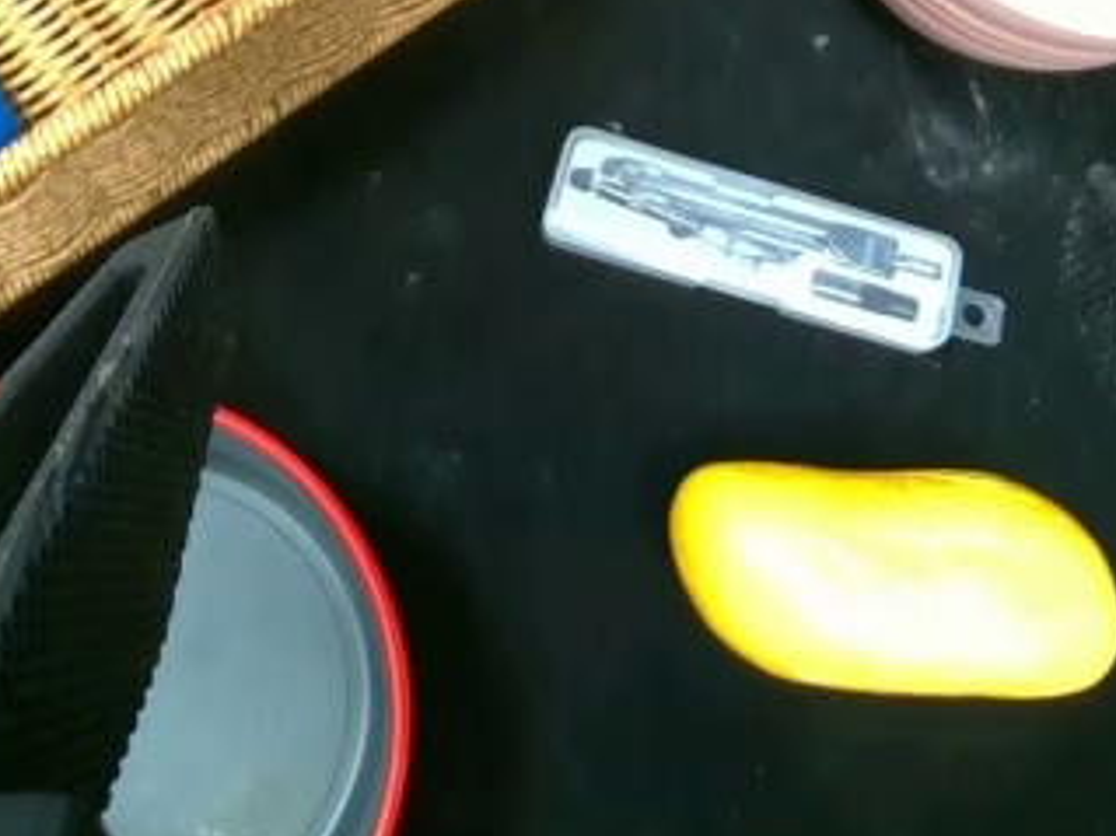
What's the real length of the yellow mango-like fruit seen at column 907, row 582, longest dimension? ~4.4 inches
